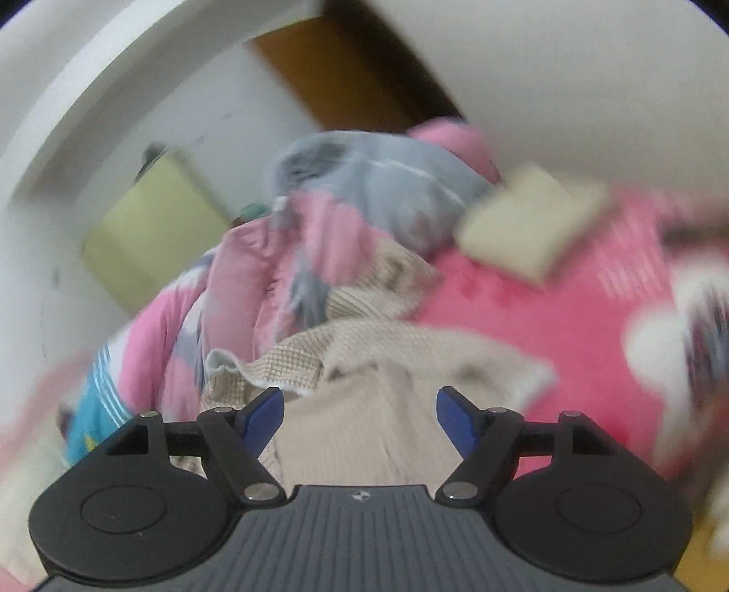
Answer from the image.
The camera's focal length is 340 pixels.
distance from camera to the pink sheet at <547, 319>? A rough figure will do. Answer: In camera coordinates, the pink sheet at <547, 319> has a depth of 16 inches.
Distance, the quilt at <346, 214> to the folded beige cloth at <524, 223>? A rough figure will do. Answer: The vector from the quilt at <346, 214> to the folded beige cloth at <524, 223> has a length of 16 inches.
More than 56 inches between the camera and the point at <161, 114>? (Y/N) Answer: Y.
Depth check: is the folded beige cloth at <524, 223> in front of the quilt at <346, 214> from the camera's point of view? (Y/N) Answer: Y.
